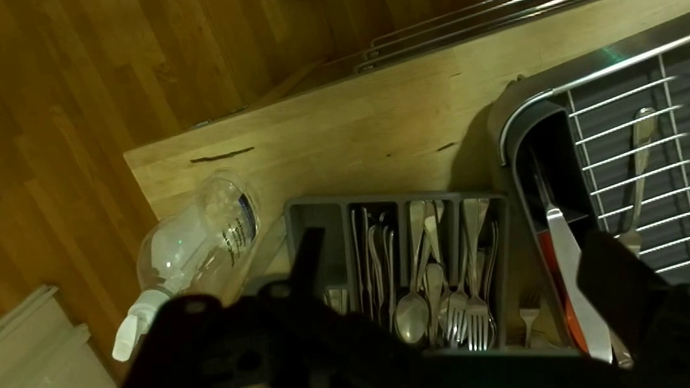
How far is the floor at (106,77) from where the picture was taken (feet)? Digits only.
4.9

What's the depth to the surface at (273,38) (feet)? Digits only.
4.6

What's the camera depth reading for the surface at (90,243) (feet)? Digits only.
5.7

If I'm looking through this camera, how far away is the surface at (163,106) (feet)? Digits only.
5.0

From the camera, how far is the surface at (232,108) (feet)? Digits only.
4.9

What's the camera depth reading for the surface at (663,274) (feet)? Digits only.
1.7

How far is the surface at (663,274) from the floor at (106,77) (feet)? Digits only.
5.0

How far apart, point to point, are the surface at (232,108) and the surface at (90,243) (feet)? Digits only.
2.5

